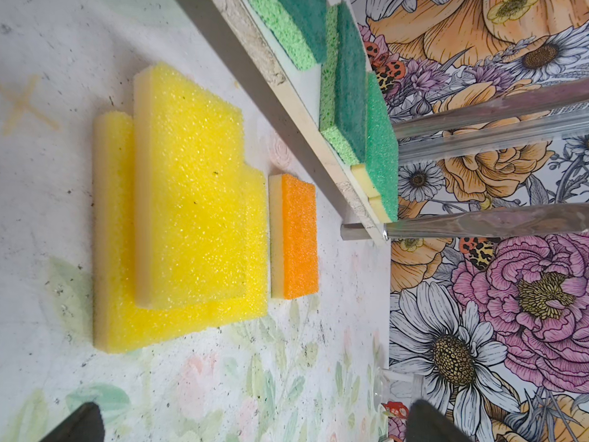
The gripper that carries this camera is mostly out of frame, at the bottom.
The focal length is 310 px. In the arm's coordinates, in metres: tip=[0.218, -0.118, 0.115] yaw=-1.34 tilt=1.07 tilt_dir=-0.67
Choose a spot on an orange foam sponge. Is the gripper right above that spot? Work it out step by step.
Orange foam sponge: at (294, 196)
Spot straight below the gripper: (73, 368)
Gap right in the picture ≈ 0.195 m
Gap up in the picture ≈ 0.117 m
Picture right, in the arm's axes = (cos(yaw), sin(yaw)) = (cos(-1.34), sin(-1.34)) = (0.229, -0.973)
Picture up, in the arm's axes = (-sin(yaw), cos(yaw)) = (0.973, 0.229)
Move = gap right × picture right + gap up × picture up = 0.195 × (0.229, -0.973) + 0.117 × (0.973, 0.229) = (0.158, -0.163) m
Goal = tip + move = (0.218, -0.118) + (0.158, -0.163) = (0.376, -0.281) m
Length of the move = √(0.158² + (-0.163)²) = 0.227 m
Lined up (within 0.02 m)? 0.227 ≥ 0.02, so no
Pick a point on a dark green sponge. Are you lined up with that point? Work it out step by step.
Dark green sponge: at (343, 84)
Spot straight below the gripper: (73, 368)
Gap right in the picture ≈ 0.164 m
Gap up in the picture ≈ 0.192 m
Picture right, in the arm's axes = (cos(yaw), sin(yaw)) = (cos(-1.34), sin(-1.34)) = (0.229, -0.973)
Picture up, in the arm's axes = (-sin(yaw), cos(yaw)) = (0.973, 0.229)
Move = gap right × picture right + gap up × picture up = 0.164 × (0.229, -0.973) + 0.192 × (0.973, 0.229) = (0.224, -0.116) m
Goal = tip + move = (0.218, -0.118) + (0.224, -0.116) = (0.442, -0.234) m
Length of the move = √(0.224² + (-0.116)²) = 0.252 m
Lined up (within 0.02 m)? 0.252 ≥ 0.02, so no
